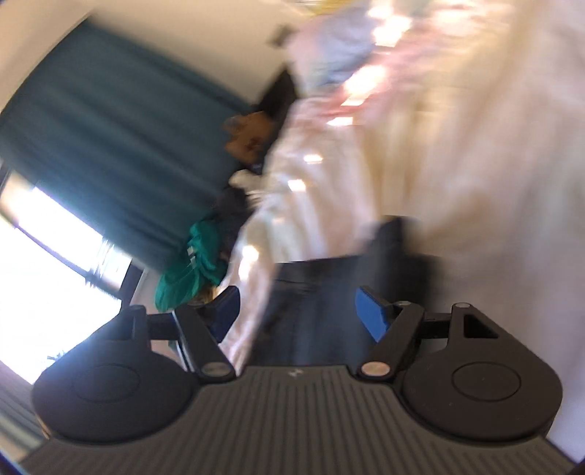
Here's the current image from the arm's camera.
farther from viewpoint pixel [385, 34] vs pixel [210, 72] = Pixel [210, 72]
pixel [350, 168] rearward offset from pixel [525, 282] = 24.5 cm
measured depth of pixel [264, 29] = 116.5 cm
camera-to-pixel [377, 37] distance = 49.3 cm
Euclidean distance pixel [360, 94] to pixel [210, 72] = 157.5 cm
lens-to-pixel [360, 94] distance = 46.5 cm
